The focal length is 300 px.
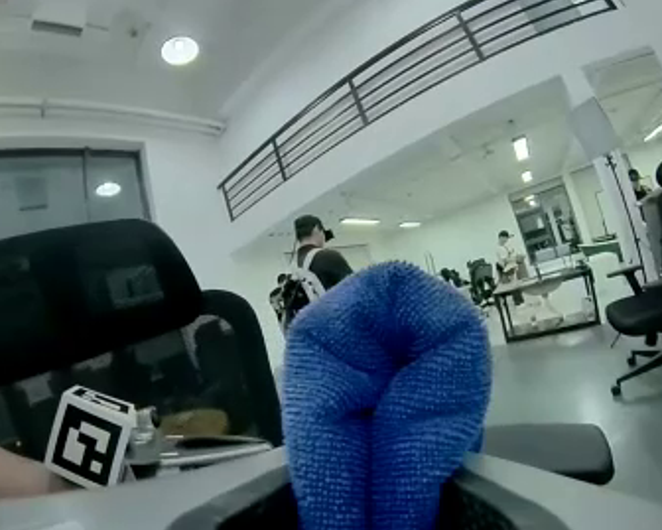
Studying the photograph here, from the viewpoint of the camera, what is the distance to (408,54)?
304.8 centimetres

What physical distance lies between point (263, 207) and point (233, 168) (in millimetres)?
1181

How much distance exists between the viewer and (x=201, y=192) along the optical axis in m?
5.191

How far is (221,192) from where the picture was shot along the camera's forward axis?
17.906ft

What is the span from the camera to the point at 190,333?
418 mm

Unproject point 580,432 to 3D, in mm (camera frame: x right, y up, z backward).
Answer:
(243, -164, -204)

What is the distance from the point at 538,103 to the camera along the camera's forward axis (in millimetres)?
2578

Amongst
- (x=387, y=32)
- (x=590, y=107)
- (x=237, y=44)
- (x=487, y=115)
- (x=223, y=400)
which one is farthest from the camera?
(x=237, y=44)

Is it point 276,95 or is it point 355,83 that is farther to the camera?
point 276,95

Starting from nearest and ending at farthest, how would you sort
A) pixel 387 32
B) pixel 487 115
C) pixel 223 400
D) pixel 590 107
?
pixel 223 400 < pixel 590 107 < pixel 487 115 < pixel 387 32

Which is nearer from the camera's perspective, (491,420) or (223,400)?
(223,400)

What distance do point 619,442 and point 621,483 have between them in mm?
267

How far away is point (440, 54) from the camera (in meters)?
2.856

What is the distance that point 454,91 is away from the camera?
2.728 m

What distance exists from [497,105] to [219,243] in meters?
4.619

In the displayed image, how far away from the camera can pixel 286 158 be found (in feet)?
14.584

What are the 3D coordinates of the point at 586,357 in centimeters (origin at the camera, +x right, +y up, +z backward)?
(188.7, -66.6, -165.8)

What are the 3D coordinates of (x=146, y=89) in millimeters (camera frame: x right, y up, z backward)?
(-3086, 2900, -4308)

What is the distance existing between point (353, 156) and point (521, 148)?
235.9cm

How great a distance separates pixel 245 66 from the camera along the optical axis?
14.779 feet

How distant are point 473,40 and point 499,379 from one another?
3401 millimetres

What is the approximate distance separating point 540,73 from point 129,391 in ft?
11.367

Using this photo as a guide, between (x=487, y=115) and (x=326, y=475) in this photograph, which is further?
(x=487, y=115)
